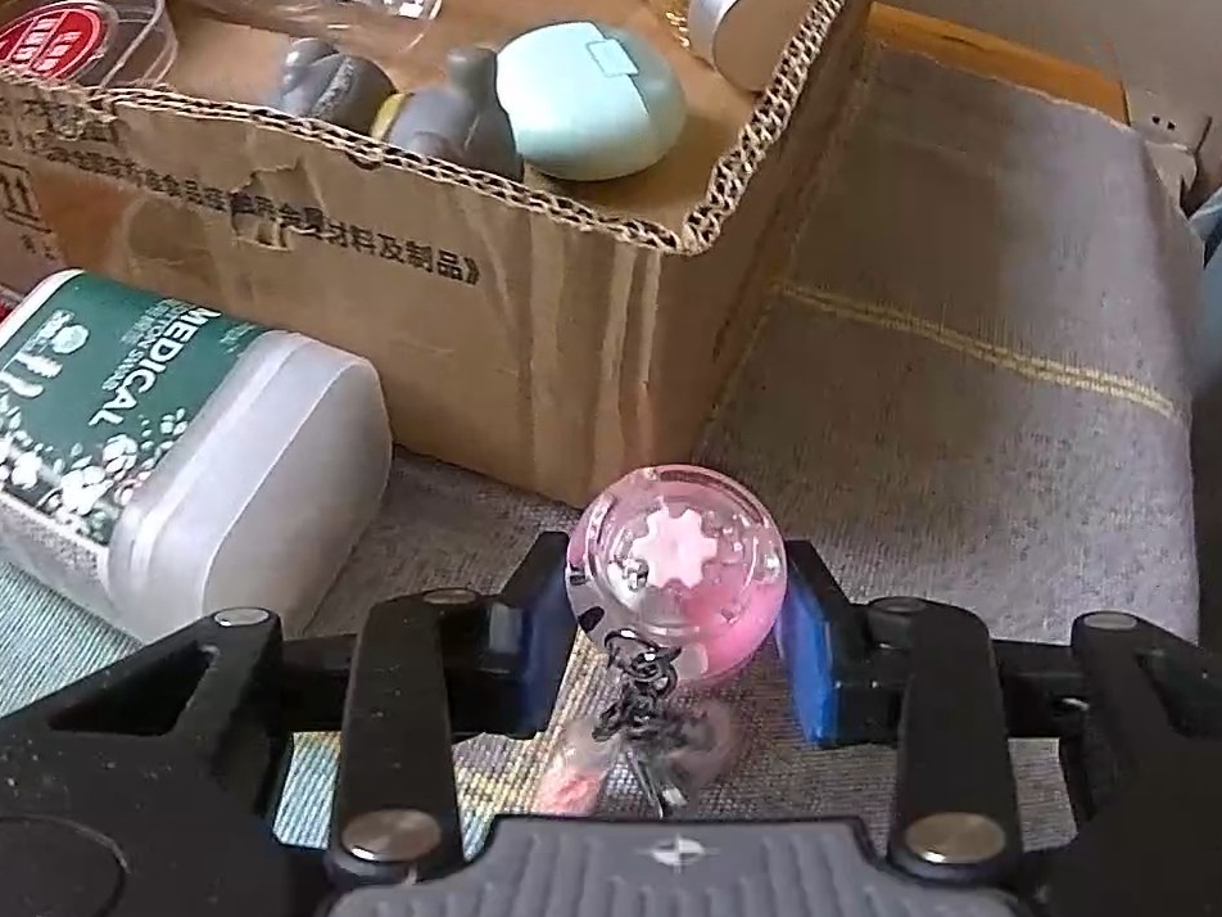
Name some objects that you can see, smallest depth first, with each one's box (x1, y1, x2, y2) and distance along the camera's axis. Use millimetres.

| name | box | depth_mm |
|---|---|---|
| gray toy figurine | [273, 39, 524, 180] | 207 |
| light blue plastic case | [497, 21, 687, 181] | 242 |

